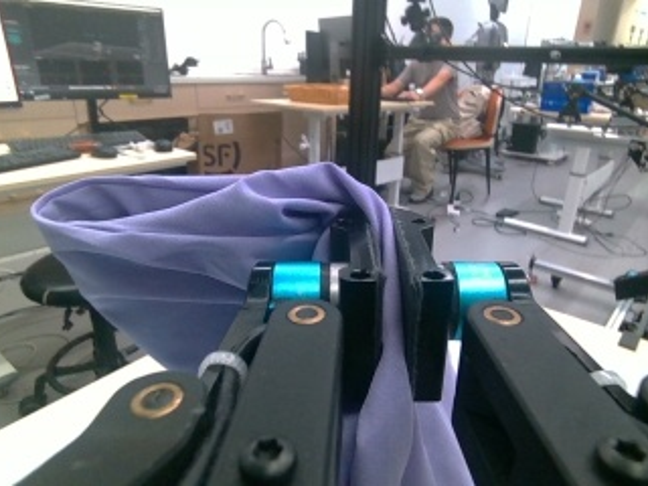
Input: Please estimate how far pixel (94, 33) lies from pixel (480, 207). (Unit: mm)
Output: Just about 2499 mm.
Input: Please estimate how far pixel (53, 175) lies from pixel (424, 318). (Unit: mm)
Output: Just about 1411 mm.
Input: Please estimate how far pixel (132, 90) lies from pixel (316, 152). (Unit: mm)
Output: Just about 967 mm.
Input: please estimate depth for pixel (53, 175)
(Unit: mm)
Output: Depth: 1244 mm.
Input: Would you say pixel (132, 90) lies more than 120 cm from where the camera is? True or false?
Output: true
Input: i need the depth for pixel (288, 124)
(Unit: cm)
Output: The camera is 271.5 cm from pixel (288, 124).
